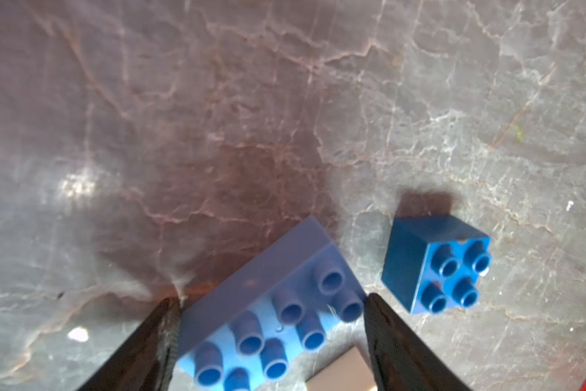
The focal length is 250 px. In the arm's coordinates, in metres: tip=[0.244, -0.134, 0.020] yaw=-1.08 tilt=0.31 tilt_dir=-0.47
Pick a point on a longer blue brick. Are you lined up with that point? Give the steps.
Longer blue brick: pixel (248, 283)
Spot straight below the gripper: (271, 308)
Gap right in the picture ≈ -0.009 m
Gap up in the picture ≈ 0.011 m
Picture right, in the arm's axes = (cos(yaw), sin(yaw)) = (cos(-1.08), sin(-1.08)) = (0.471, -0.882)
Picture up, in the arm's axes = (-sin(yaw), cos(yaw)) = (0.882, 0.471)
Move = gap right * picture right + gap up * picture up = -0.009 * (0.471, -0.882) + 0.011 * (0.882, 0.471) = (0.005, 0.013) m
Goal = tip + move = (0.244, -0.134) + (0.005, 0.013) = (0.249, -0.121) m
Length of the move = sqrt(0.005^2 + 0.013^2) = 0.014 m
Lined up (within 0.02 m)? 0.014 < 0.02, so yes
